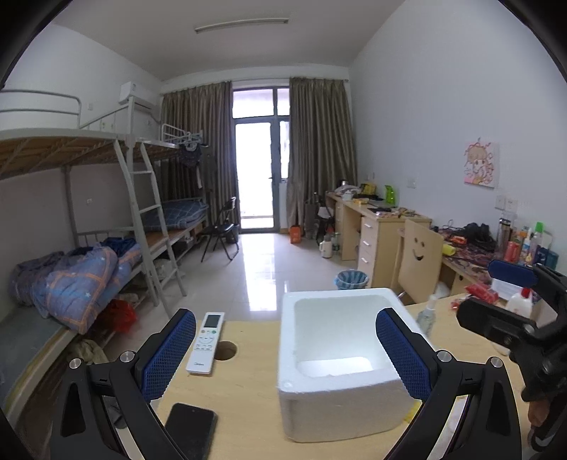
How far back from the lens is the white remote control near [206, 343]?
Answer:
15.7 in
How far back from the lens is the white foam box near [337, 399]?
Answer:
6.5 in
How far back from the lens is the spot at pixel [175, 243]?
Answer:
108.1 in
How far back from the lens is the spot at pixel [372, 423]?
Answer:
7.7 in
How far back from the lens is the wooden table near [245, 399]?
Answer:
11.6 in
